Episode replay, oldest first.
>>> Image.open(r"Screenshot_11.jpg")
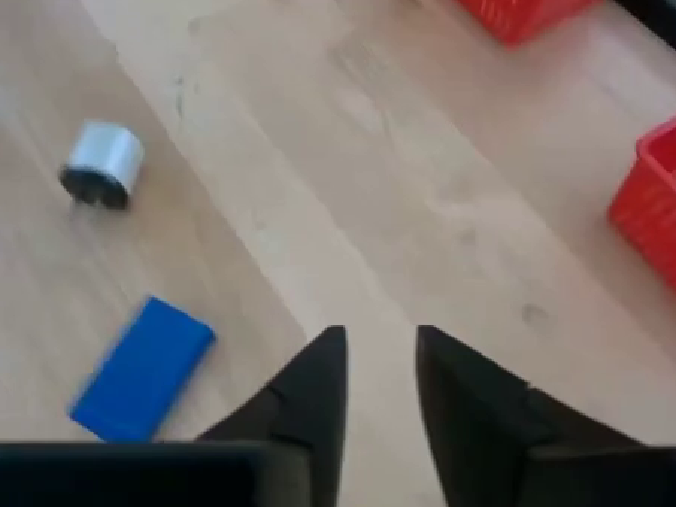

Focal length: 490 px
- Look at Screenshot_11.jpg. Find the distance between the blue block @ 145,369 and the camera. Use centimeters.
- 20.7 centimeters
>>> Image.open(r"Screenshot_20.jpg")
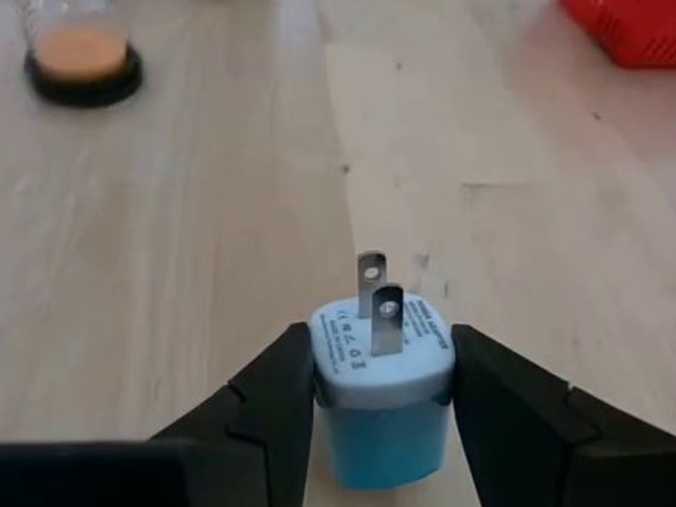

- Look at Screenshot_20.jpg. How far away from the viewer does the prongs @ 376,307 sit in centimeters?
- 9.8 centimeters
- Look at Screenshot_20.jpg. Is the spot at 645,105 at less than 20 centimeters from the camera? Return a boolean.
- false
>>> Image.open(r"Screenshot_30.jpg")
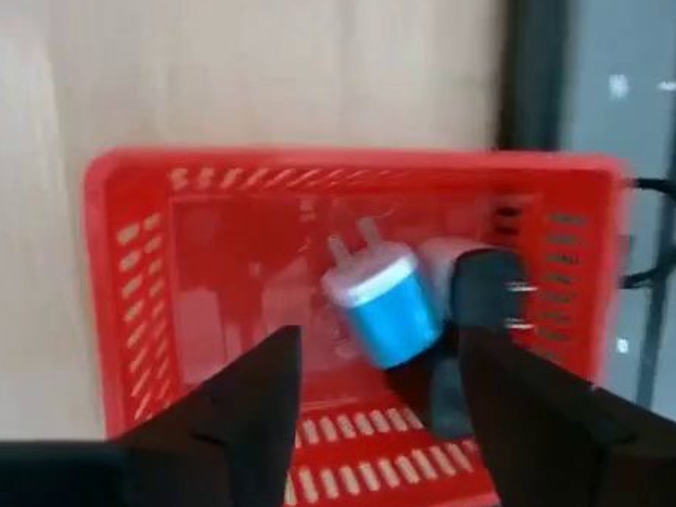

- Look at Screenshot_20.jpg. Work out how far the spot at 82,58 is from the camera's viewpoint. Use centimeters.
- 18.8 centimeters
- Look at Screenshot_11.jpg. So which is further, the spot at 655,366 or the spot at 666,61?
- the spot at 666,61
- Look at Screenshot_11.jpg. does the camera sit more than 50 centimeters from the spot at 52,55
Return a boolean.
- false
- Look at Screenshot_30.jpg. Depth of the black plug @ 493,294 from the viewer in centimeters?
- 16.3 centimeters
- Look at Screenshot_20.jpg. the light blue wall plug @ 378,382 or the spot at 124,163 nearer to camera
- the light blue wall plug @ 378,382
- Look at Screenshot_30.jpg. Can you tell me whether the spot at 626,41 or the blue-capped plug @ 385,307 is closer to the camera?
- the blue-capped plug @ 385,307
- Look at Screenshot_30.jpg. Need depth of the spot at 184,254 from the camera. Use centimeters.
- 16.4 centimeters
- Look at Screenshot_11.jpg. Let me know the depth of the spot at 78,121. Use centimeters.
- 27.9 centimeters
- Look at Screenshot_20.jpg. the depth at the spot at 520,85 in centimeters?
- 24.4 centimeters
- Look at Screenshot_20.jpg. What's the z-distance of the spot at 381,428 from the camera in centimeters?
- 9.1 centimeters
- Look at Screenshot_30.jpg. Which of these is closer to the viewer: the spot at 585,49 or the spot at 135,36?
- the spot at 135,36
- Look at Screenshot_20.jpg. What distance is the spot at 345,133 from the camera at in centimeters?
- 20.2 centimeters
